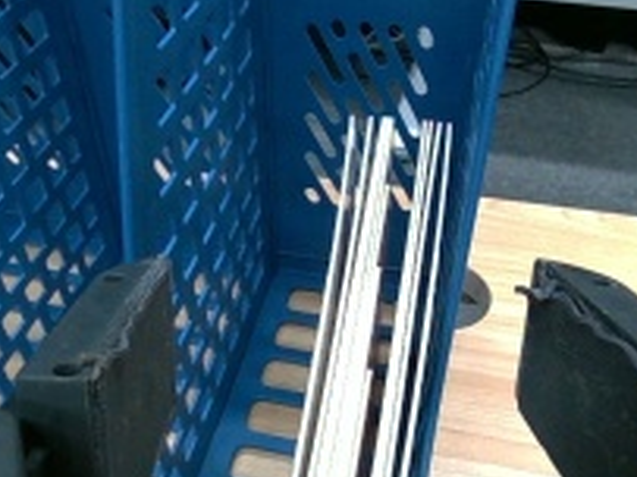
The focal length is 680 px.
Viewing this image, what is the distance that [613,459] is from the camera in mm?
81

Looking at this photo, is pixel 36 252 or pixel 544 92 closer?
pixel 36 252

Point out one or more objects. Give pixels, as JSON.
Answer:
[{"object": "sheets", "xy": [365, 271]}]

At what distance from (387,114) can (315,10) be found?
0.163 feet

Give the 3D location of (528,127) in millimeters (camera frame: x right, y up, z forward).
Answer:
(477, 251, 1591)

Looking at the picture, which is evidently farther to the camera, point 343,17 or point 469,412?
point 469,412

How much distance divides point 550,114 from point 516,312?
1404mm

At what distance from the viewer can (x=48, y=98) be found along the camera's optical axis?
0.275m

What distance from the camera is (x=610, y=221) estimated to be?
39.0 centimetres

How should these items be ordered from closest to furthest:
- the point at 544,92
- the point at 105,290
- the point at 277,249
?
the point at 105,290 → the point at 277,249 → the point at 544,92

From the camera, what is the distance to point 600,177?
1.443 m

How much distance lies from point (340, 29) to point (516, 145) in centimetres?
133.9

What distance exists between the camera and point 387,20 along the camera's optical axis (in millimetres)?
259

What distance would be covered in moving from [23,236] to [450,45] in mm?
179

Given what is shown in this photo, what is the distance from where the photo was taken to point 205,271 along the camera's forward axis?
0.781 feet

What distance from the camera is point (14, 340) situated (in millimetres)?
270

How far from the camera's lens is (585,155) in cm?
150.3

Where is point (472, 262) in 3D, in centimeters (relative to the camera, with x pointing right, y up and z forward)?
(8.1, -1.3, 36.4)
